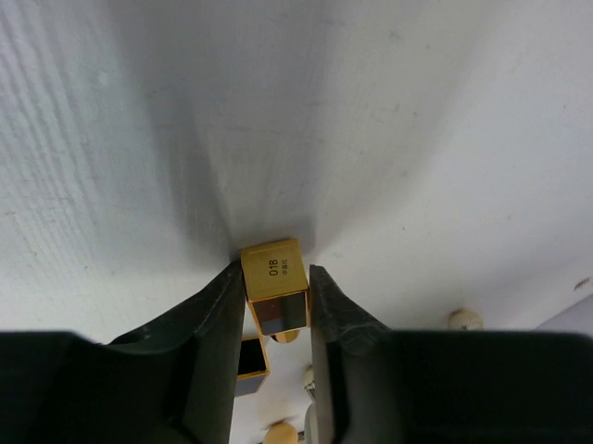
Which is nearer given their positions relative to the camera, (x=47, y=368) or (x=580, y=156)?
(x=47, y=368)

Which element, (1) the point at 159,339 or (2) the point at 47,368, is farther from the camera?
(1) the point at 159,339

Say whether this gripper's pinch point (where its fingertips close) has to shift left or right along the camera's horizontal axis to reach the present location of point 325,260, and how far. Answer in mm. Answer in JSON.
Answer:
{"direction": "right", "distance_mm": 21}

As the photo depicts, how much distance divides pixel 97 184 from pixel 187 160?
24 millimetres

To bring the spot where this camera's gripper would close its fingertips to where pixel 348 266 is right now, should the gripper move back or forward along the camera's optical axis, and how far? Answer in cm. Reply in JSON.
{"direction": "forward", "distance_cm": 2.5}

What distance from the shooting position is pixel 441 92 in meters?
0.104

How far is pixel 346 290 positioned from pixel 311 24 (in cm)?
14.4

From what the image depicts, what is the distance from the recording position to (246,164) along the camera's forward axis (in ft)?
0.346

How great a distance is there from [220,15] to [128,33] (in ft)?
0.060

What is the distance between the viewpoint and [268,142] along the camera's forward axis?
3.99 inches

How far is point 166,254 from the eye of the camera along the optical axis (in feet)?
0.419

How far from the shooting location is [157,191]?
0.104 m

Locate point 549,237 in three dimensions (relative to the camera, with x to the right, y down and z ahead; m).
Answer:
(0.158, 0.007, 0.219)

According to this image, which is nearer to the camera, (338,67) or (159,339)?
(159,339)

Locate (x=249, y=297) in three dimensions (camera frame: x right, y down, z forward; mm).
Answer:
(-14, 26, 131)

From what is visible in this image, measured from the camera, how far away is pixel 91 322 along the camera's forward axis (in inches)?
5.88

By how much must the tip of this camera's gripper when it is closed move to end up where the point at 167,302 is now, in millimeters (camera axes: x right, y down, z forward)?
(-46, 16, 4)

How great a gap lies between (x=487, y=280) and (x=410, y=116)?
0.187 meters

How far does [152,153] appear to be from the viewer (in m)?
0.093

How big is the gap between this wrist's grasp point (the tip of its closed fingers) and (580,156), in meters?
0.139

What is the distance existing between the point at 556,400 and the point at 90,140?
95 millimetres

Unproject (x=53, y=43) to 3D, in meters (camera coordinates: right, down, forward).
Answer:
(-0.045, -0.034, 0.068)

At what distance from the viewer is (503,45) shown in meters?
0.097

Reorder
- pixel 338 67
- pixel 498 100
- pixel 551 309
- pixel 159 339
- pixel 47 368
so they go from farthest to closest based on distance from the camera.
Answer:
pixel 551 309, pixel 498 100, pixel 338 67, pixel 159 339, pixel 47 368

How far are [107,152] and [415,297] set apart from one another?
203 mm

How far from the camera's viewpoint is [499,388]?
3.0cm

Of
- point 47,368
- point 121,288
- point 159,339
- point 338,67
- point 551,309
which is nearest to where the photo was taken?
point 47,368
